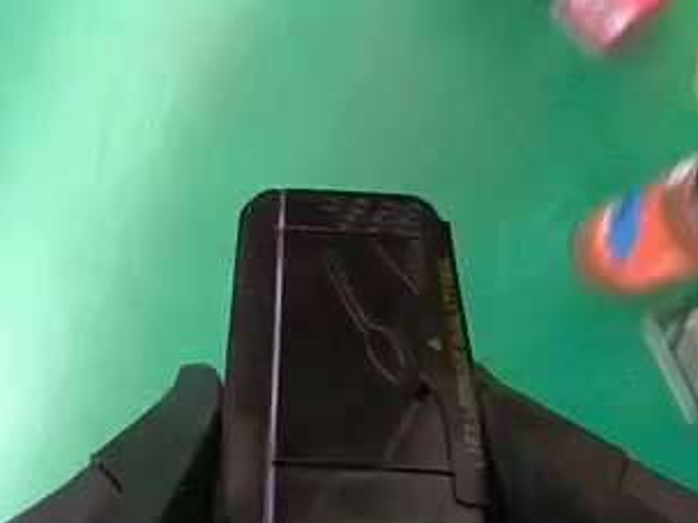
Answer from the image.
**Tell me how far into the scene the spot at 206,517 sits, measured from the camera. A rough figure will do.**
About 0.08 m from the camera.

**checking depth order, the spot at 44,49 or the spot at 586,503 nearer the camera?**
It looks like the spot at 586,503 is nearer.

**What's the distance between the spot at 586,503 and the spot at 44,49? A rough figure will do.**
That's roughly 0.33 m.

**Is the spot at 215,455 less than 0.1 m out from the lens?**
Yes.

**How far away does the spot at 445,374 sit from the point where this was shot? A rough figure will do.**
0.09 m, roughly.

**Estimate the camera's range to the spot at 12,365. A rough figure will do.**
I'd say 0.30 m.

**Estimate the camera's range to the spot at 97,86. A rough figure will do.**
I'd estimate 0.34 m.

